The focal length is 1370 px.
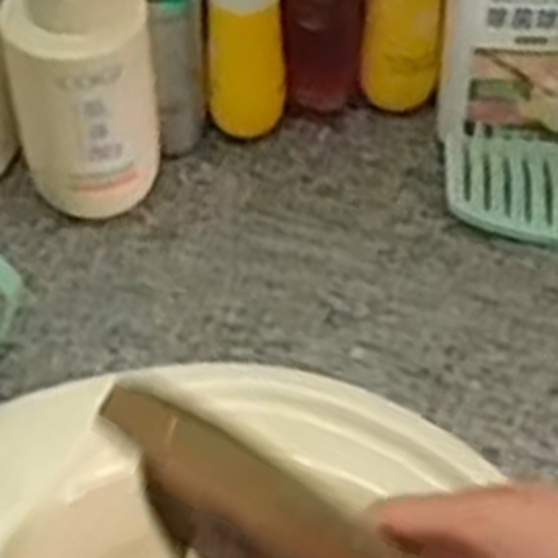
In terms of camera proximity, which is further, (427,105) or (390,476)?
(427,105)

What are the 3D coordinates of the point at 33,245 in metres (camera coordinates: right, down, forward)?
(-0.140, -0.019, 0.785)

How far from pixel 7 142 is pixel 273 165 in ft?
0.516

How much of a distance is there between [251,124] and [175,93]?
2.24 inches

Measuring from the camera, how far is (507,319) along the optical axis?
0.747 metres

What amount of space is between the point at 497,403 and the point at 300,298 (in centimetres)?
12.2

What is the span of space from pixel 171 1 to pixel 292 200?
133 mm

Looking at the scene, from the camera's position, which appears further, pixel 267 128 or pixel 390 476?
pixel 267 128

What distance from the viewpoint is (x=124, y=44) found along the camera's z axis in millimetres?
727

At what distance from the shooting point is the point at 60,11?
698 millimetres

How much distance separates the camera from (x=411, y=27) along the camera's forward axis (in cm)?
79.9

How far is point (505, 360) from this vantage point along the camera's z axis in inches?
28.80

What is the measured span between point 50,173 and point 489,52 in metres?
0.253

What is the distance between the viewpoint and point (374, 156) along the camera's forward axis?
83.1cm

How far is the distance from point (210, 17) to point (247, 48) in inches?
1.08

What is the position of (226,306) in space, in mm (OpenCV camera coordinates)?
(-29, 15, 752)

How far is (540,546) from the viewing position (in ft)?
1.461

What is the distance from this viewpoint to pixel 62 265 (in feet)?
2.546

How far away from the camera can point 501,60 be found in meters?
0.776

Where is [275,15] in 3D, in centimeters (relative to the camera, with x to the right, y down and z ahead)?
(-0.2, -14.6, 77.5)

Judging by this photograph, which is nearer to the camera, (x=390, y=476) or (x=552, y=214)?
(x=390, y=476)
